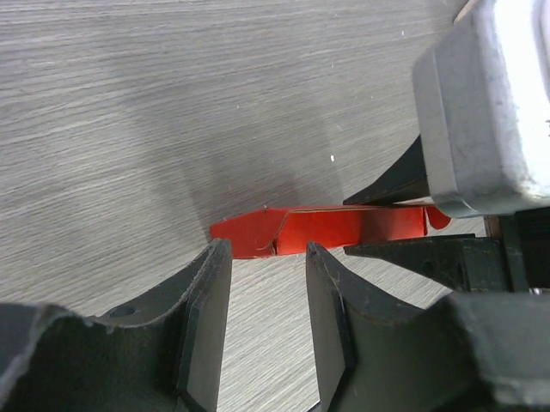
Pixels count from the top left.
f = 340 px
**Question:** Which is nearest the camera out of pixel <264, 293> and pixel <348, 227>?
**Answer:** Pixel <348, 227>.

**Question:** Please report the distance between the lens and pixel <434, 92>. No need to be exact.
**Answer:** Approximately 0.07 meters.

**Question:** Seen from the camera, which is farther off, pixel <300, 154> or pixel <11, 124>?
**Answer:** Pixel <300, 154>.

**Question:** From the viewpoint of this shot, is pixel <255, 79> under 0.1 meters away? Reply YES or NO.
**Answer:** NO.

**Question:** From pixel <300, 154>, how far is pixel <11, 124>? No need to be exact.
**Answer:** Approximately 0.19 meters.

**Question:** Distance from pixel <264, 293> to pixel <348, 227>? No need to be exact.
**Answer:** Approximately 0.10 meters.

